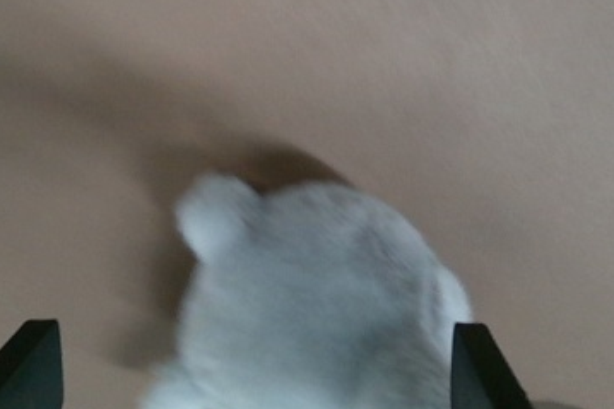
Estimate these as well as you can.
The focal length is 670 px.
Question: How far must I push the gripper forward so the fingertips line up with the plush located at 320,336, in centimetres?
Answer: 2.8cm.

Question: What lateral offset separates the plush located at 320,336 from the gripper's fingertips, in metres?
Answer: 0.017m right.

